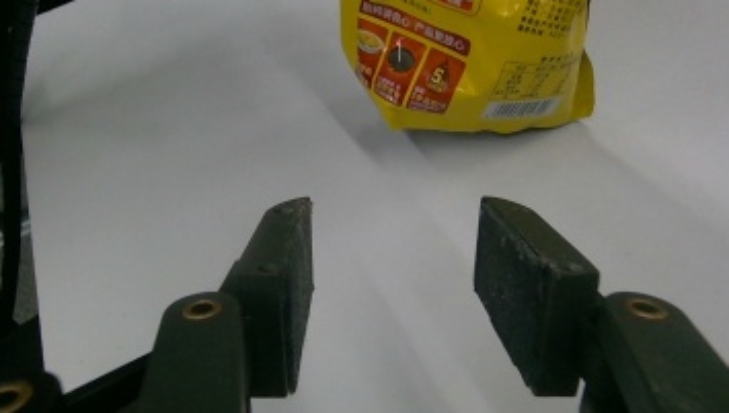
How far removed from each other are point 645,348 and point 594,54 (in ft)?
0.745

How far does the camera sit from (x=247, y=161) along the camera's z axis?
236 mm

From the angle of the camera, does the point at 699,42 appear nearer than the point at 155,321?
No

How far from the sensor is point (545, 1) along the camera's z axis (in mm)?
163

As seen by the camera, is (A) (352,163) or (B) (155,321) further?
(A) (352,163)

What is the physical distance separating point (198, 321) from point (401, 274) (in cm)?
12.5

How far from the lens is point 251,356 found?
0.235ft

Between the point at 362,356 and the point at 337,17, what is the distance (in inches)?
9.01

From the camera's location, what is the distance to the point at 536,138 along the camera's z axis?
0.704 feet

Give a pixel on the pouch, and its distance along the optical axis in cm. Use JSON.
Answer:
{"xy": [471, 50], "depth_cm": 17.9}

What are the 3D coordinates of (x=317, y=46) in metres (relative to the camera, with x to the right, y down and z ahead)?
(-0.030, -0.102, 0.286)

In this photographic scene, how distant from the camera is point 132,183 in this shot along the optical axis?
0.788 feet

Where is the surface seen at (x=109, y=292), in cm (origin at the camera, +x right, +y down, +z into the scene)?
(-11.6, 4.0, 20.2)

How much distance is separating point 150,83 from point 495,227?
273 mm

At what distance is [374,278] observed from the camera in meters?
0.184

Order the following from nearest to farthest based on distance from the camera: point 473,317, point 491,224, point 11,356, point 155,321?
point 491,224 → point 473,317 → point 155,321 → point 11,356

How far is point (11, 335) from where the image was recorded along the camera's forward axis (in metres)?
0.267

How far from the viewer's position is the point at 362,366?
6.46 inches
